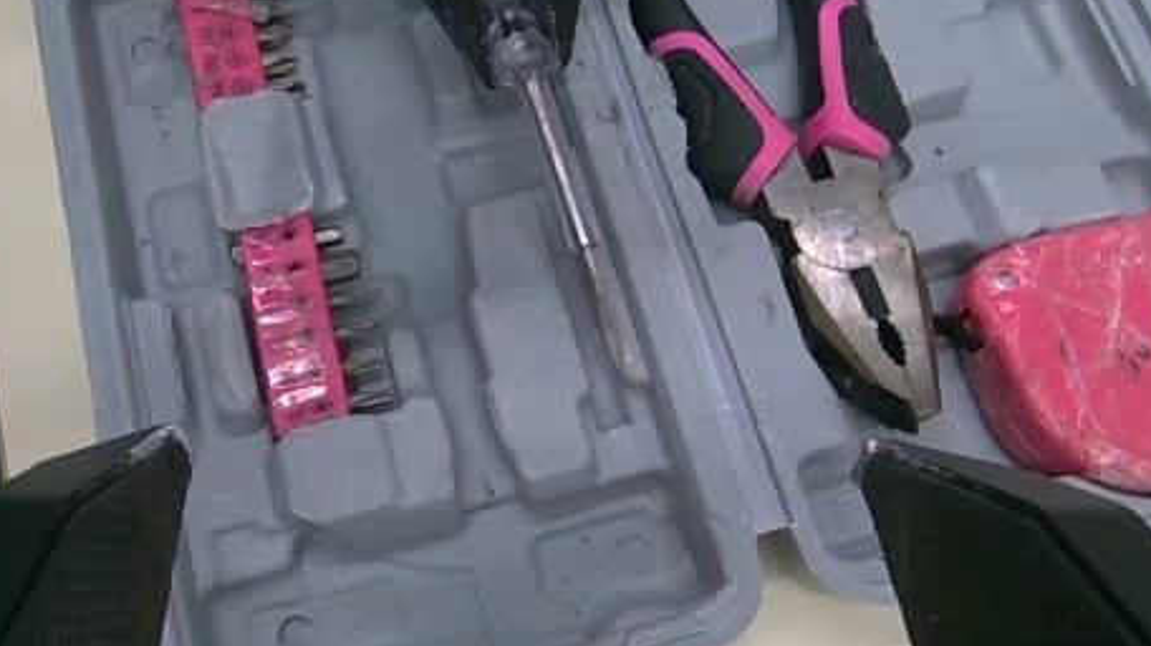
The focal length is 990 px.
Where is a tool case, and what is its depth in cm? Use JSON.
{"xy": [501, 541], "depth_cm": 20.5}
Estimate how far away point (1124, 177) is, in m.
0.220
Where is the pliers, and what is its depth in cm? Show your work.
Location: (816, 187)
Edges: (689, 164), (898, 89)
Size in pixels = √((898 − 689)² + (164 − 89)²) = 222 px
Real size ≈ 5.1 cm
Depth = focal length × real size ÷ size in pixels = 990 × 5.1 ÷ 222 = 22.7 cm
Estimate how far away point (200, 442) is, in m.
0.212
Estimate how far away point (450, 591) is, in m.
0.202
